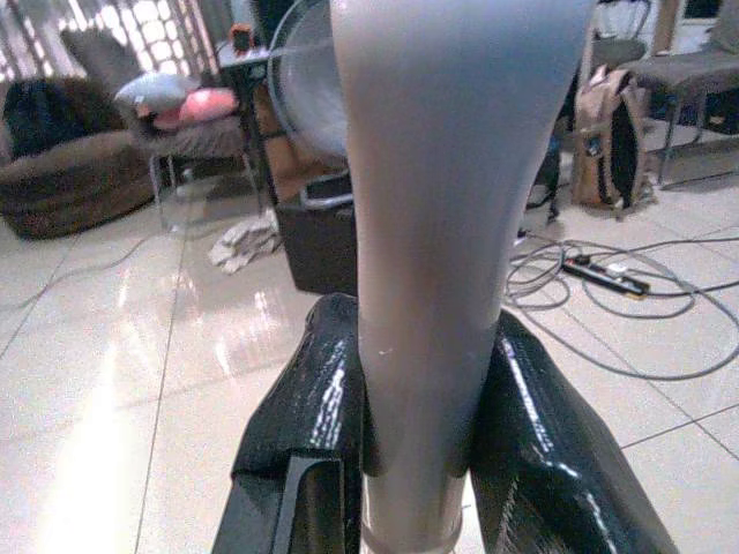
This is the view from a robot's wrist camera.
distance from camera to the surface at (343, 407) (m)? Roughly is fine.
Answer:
0.06
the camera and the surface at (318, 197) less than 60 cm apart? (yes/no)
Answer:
No.
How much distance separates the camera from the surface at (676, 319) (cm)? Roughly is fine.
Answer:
106
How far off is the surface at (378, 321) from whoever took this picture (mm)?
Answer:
61
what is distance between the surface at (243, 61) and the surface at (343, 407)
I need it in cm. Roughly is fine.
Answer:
129
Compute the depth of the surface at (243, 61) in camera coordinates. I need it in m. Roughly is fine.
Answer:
1.17
